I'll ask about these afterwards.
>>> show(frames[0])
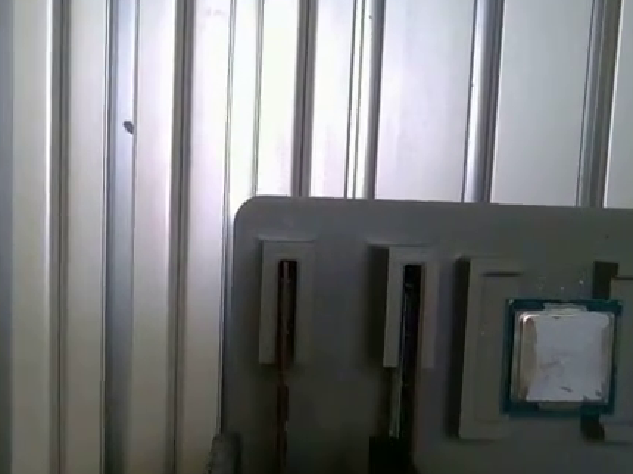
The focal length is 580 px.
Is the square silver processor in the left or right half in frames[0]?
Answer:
Right
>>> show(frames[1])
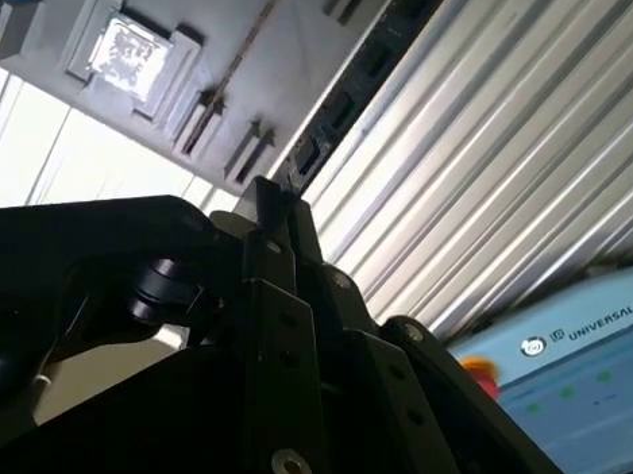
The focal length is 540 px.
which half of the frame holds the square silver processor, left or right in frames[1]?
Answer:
Left
